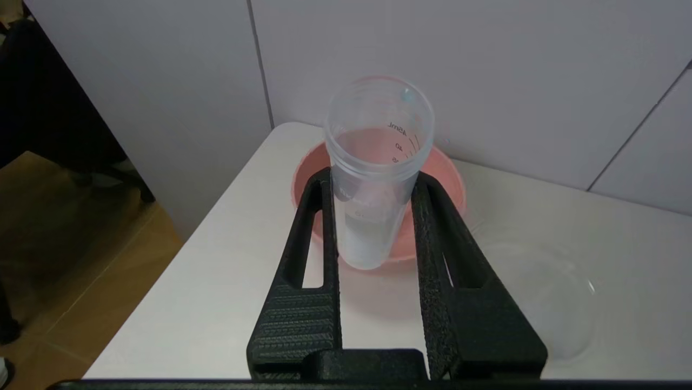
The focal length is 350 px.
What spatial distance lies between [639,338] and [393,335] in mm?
206

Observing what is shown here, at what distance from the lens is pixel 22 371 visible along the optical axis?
36.69 inches

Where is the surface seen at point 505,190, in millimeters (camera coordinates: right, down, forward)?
(185, -2, 394)

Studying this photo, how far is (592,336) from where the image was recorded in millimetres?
291

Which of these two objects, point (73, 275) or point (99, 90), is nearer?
point (99, 90)

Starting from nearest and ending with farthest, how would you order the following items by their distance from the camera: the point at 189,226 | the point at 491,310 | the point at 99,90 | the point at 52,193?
the point at 491,310
the point at 99,90
the point at 189,226
the point at 52,193

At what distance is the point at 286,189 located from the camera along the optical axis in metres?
0.404

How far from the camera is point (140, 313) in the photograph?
31.3cm

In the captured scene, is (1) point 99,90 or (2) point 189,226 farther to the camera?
(2) point 189,226

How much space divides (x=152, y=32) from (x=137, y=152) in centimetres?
33.5

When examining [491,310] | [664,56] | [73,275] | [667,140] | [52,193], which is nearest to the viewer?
[491,310]

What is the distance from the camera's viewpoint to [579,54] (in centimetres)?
29.3

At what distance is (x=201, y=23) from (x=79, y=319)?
3.418 ft

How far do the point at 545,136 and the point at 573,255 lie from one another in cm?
12.4

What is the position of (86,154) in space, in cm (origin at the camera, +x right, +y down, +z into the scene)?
(-68.6, -10.3, 92.7)

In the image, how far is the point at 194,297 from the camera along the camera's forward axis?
322mm

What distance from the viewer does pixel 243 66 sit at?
1.386ft

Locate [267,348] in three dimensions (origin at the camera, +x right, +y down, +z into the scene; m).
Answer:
(-0.015, 0.031, 0.069)

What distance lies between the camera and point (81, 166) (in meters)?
0.933

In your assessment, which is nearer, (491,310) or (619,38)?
(491,310)

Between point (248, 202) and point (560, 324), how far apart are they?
325mm

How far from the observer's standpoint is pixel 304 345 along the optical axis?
6.9 centimetres

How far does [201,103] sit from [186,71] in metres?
0.053
